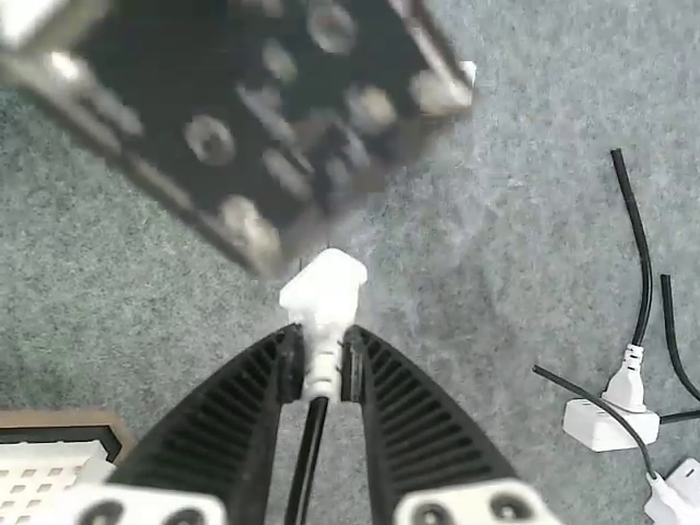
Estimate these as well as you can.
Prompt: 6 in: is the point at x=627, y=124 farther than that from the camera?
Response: Yes.

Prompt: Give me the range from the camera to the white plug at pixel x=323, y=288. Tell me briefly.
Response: Estimated at 5.2 in.

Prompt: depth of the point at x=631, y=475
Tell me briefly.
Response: Approximately 13.1 in.

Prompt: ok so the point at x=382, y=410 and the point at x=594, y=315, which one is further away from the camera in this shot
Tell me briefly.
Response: The point at x=594, y=315, by depth.

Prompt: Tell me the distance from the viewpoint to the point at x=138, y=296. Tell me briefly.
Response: Depth: 9.2 in.

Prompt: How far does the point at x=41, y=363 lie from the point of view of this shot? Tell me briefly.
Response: Looks like 8.9 in.

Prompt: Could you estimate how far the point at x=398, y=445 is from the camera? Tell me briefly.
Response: Looks like 3.6 in.

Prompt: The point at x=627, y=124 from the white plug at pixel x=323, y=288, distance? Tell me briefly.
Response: roughly 9.7 in

